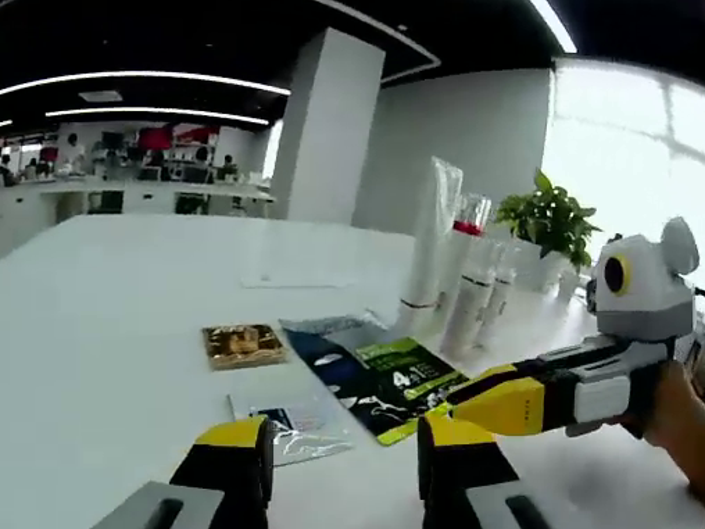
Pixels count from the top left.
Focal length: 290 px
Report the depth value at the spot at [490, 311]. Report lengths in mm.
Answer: About 292mm from the camera.
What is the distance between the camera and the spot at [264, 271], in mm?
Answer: Estimated at 421mm.
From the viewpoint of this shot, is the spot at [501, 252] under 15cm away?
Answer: no
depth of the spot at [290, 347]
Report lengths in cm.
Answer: That's 24.2cm.
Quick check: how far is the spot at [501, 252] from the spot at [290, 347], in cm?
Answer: Around 22.5cm.
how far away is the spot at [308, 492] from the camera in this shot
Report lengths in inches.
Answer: Its depth is about 4.4in.
